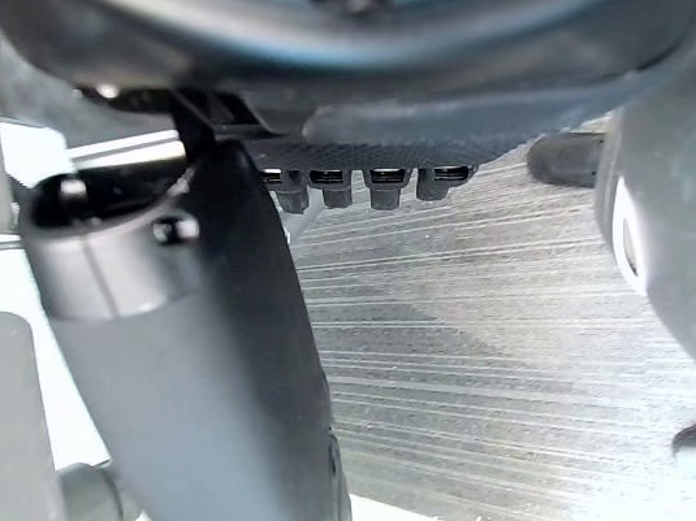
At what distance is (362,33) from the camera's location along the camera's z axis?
42 mm

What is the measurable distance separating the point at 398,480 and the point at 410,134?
0.786m

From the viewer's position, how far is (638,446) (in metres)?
0.511

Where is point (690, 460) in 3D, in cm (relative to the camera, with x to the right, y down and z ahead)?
(44.5, 26.0, 48.0)

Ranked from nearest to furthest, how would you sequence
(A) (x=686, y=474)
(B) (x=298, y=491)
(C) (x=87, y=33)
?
(C) (x=87, y=33), (B) (x=298, y=491), (A) (x=686, y=474)

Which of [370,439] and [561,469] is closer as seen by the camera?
[561,469]

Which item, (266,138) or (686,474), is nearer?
(266,138)

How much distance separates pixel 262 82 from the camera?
49 millimetres

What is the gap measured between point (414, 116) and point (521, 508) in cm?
73.5

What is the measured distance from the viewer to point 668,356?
1.596 feet

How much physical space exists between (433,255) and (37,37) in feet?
2.039

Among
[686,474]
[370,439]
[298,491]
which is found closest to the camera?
[298,491]

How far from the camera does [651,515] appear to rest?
0.507 m

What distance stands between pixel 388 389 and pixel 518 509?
0.913 ft

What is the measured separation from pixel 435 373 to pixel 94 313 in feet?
2.174

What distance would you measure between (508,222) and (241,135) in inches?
22.48

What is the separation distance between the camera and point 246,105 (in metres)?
0.056

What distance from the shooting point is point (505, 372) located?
59.6cm

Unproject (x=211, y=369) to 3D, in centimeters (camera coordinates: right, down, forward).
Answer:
(-1.9, 1.5, 5.5)

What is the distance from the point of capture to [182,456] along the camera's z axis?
0.191 ft

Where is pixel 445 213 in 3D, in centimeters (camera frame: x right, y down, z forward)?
(15.6, -7.4, 62.7)

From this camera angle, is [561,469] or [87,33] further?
[561,469]

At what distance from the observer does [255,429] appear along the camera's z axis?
0.197 ft
